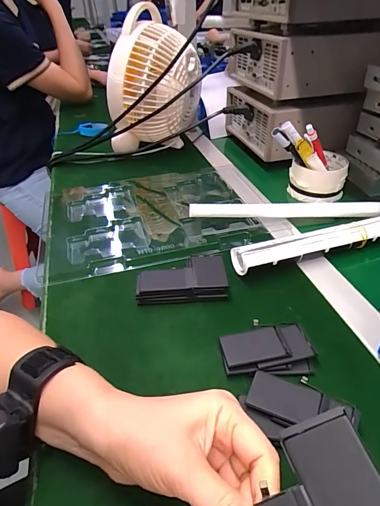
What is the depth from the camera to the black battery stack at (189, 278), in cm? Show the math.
Opposite edges: (135, 286), (227, 277)
Real size parallel to the image plane ≈ 10.4 cm
Apparent size = √((227 - 135)² + (286 - 277)²) = 92 px
Focal length ≈ 350 px
Depth = focal length × real size / apparent size = 350 × 10.4 / 92 = 39.6 cm
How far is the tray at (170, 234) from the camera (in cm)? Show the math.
Opposite edges: (46, 274), (269, 234)
Real size parallel to the image plane ≈ 33.2 cm
Apparent size = √((269 - 46)² + (274 - 234)²) = 227 px
Depth = focal length × real size / apparent size = 350 × 33.2 / 227 = 51.2 cm
